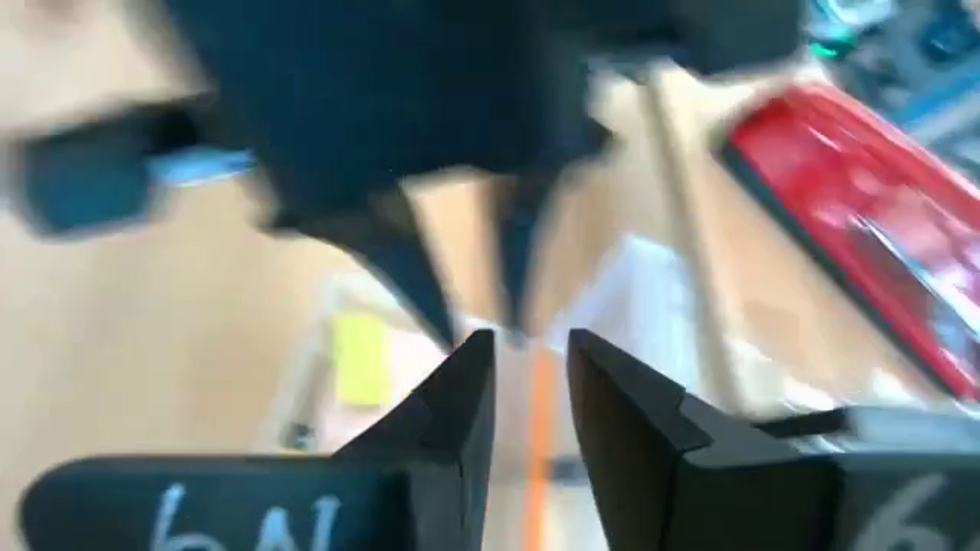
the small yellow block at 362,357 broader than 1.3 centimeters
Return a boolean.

True

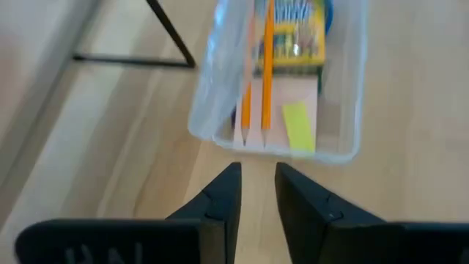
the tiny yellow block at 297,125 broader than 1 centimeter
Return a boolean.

True

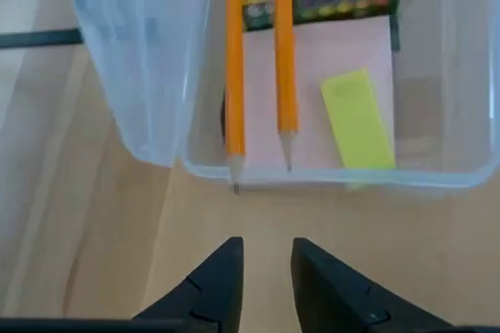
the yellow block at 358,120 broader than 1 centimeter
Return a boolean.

True

